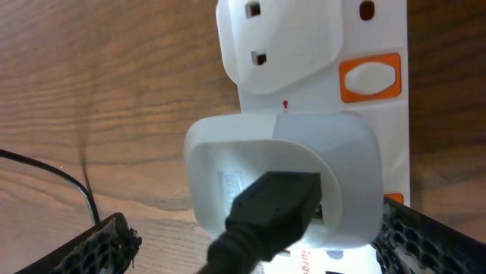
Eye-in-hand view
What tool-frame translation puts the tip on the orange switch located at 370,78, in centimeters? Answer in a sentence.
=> The move is 4.7 cm to the right, 5.3 cm up and 1.9 cm forward.
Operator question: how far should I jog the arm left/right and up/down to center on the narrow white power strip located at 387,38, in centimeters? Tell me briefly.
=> Just 5.2 cm to the right and 6.6 cm up.
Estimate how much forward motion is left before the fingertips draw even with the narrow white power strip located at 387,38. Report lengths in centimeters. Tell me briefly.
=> Approximately 2.1 cm.
